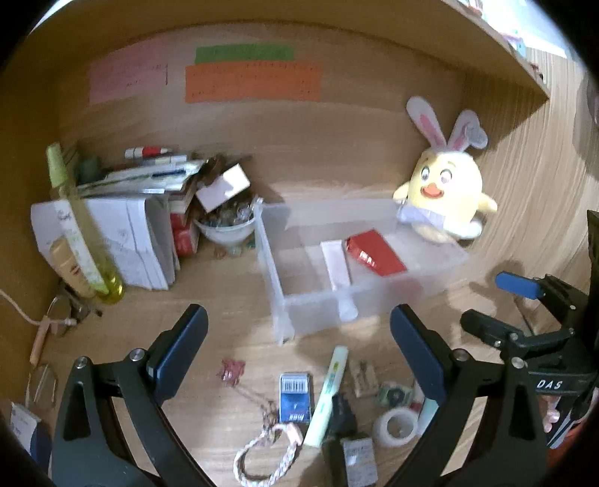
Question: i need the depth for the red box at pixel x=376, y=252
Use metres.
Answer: 0.32 m

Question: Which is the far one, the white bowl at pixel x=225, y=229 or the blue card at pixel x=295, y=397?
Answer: the white bowl

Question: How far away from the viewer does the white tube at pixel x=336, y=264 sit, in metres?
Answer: 0.32 m

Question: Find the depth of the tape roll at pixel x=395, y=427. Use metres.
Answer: 0.15 m

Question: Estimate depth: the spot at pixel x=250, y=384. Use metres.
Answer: 0.19 m

